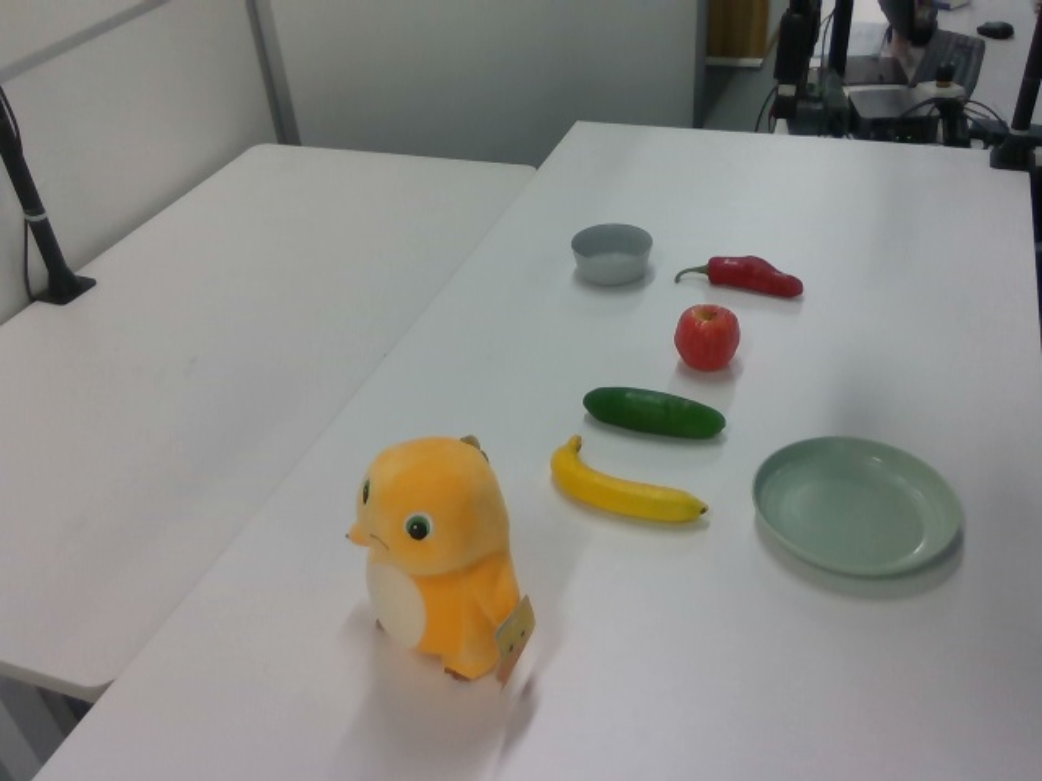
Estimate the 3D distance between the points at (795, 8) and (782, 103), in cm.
8.8
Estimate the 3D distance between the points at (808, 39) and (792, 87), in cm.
4.8
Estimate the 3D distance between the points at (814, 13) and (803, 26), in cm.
8.2
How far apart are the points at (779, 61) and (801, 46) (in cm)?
2.4
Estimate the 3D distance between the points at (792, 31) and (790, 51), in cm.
1.8
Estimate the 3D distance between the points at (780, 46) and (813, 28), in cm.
5.4
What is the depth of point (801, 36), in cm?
94.3
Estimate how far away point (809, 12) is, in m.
0.96
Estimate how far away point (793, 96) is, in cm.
99.4
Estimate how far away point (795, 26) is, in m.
0.94
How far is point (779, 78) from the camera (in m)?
0.97
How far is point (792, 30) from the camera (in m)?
0.94
